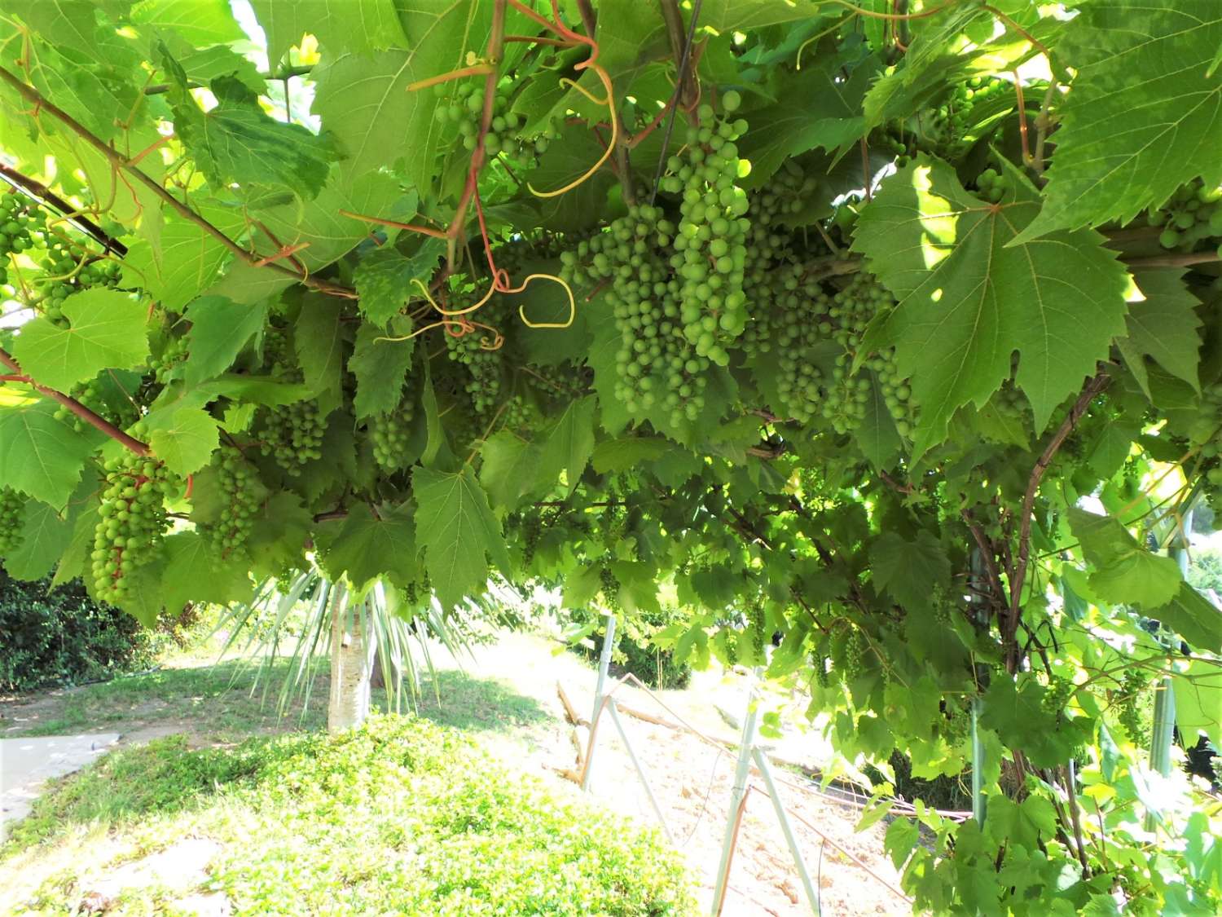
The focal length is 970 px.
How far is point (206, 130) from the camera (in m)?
0.775
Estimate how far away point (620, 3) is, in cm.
70.8
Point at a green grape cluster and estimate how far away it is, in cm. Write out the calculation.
Pixel: (710, 231)
Edge pixels: (710, 107), (713, 361)
Apparent size = sqrt((713 - 710)**2 + (361 - 107)**2) = 254 px
True size ~ 19.8 cm
Distance from the camera = focal length * true size / apparent size = 970 * 19.8 / 254 = 75.6 cm
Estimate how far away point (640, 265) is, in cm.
84.6
